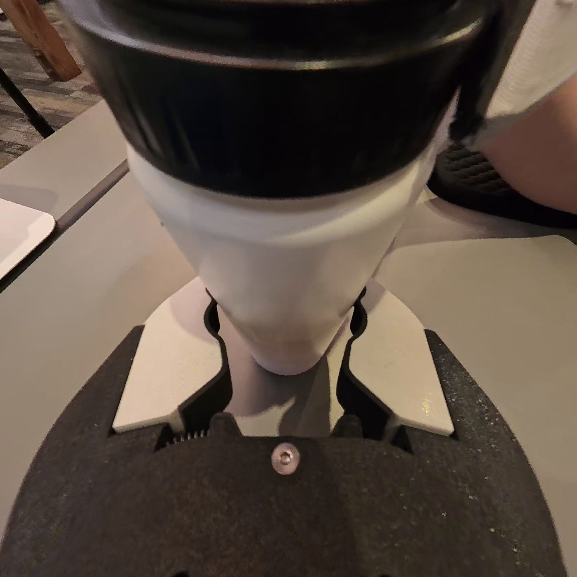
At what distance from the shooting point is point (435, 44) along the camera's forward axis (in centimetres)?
3.0

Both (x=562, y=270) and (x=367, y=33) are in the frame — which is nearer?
(x=367, y=33)

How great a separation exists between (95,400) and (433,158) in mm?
108

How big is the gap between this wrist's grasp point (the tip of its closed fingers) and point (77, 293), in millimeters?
237

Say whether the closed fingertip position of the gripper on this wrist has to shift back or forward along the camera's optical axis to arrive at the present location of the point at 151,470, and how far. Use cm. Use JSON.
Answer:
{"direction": "back", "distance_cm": 9.7}

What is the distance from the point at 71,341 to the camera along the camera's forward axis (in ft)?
0.725

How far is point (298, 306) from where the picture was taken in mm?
74

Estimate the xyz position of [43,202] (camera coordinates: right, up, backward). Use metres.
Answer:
(-0.315, 0.111, -0.311)

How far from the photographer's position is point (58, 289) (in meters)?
0.248

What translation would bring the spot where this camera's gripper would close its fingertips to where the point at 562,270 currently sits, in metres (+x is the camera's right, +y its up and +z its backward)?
(0.283, 0.010, -0.105)

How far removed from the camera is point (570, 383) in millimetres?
197

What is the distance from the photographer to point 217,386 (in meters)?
0.069

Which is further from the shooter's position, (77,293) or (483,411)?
(77,293)

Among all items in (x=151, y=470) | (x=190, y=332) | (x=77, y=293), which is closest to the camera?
(x=151, y=470)

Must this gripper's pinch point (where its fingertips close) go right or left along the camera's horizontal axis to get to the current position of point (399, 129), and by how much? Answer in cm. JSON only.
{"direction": "right", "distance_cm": 1.8}

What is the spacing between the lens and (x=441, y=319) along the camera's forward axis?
0.740 feet

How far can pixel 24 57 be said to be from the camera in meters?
2.344

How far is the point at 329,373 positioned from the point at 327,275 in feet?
0.535

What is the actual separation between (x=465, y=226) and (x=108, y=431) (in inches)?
13.72

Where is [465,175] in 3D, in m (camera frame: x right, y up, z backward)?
(0.216, 0.137, -0.295)

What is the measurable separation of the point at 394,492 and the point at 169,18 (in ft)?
0.253

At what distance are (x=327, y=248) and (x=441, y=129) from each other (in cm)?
4.1

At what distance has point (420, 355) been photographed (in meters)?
0.078

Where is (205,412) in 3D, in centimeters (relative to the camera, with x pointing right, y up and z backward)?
(-2.3, -3.5, -6.8)

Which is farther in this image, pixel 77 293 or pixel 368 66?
pixel 77 293

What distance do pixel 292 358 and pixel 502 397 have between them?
187 millimetres

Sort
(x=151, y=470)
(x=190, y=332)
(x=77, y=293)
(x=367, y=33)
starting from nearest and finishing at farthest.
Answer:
(x=367, y=33) → (x=151, y=470) → (x=190, y=332) → (x=77, y=293)
